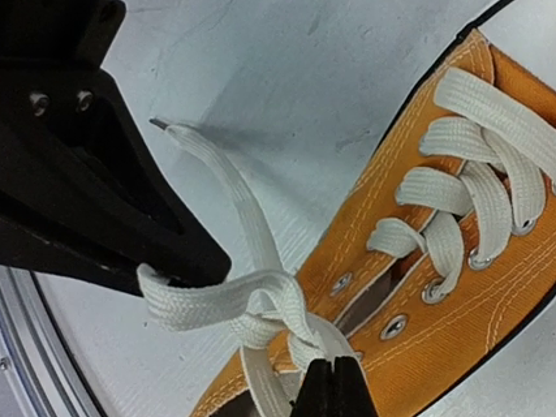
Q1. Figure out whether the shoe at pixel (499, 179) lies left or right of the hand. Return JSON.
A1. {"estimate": "right"}

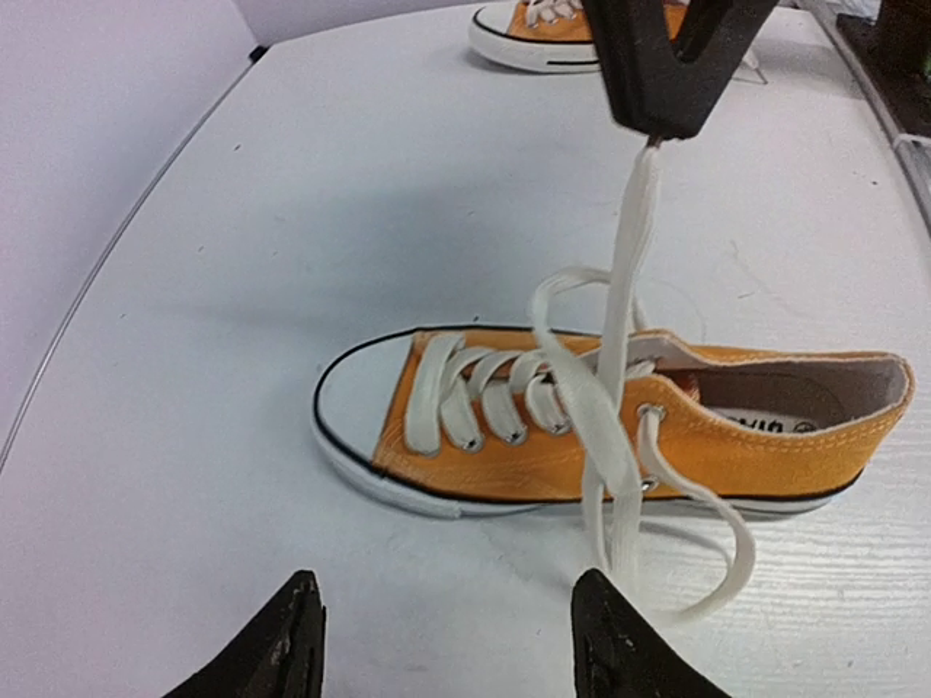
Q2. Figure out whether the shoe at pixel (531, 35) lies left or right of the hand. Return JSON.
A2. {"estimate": "right"}

